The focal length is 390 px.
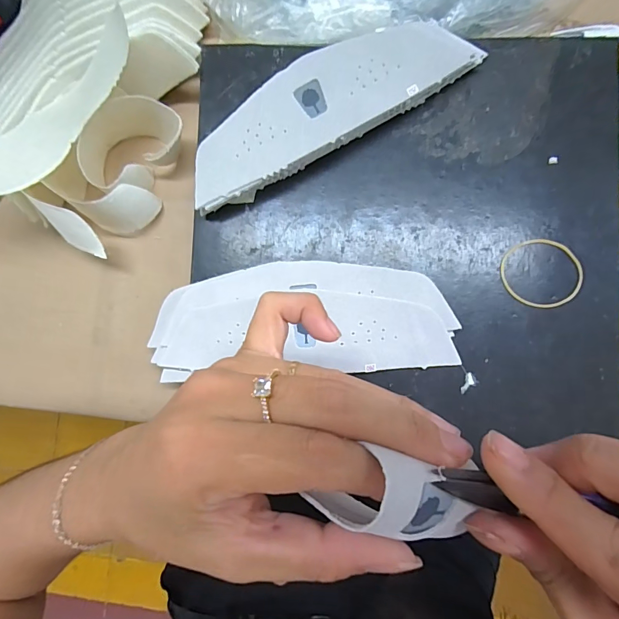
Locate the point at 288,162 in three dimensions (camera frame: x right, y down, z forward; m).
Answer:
(-0.014, -0.098, 0.260)

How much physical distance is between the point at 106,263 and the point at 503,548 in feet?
1.048

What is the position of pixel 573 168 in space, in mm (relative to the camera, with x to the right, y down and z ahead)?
(182, -97, 266)

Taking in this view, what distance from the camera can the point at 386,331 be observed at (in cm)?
25.8

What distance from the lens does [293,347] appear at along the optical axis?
0.262 meters

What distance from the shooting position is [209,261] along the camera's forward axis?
28.8cm

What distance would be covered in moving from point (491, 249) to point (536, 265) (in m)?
0.032

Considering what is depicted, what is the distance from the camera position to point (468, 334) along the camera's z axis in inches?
10.49

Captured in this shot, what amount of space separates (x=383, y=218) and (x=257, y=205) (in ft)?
0.305

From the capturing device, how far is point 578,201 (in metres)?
0.265

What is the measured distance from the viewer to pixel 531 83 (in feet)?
0.889

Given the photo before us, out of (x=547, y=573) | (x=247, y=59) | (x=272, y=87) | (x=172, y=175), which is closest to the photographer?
(x=547, y=573)

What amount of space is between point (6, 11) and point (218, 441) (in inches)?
14.89

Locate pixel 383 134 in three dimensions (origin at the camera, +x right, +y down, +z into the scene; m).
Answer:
(0.054, -0.127, 0.281)

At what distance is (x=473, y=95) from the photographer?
275 mm

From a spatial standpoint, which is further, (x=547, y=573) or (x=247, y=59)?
(x=247, y=59)

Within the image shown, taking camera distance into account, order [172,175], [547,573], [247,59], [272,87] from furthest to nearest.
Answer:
1. [172,175]
2. [247,59]
3. [272,87]
4. [547,573]

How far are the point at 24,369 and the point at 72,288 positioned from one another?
0.258ft

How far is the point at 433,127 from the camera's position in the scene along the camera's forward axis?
277 millimetres

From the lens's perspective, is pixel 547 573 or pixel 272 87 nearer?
pixel 547 573

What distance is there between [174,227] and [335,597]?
32.3 cm

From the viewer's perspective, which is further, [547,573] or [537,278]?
[537,278]

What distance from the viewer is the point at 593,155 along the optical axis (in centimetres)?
26.6
